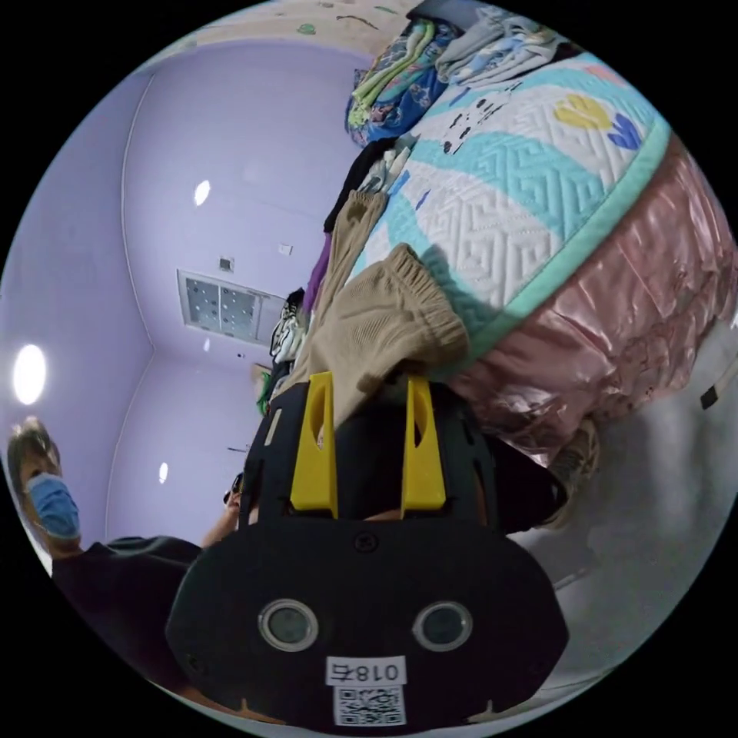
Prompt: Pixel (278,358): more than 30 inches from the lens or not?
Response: Yes

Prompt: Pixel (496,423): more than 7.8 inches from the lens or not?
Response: Yes

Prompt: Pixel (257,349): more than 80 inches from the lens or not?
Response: Yes

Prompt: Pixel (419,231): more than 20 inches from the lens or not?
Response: No

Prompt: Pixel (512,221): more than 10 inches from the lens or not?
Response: No

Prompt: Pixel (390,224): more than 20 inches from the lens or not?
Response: No

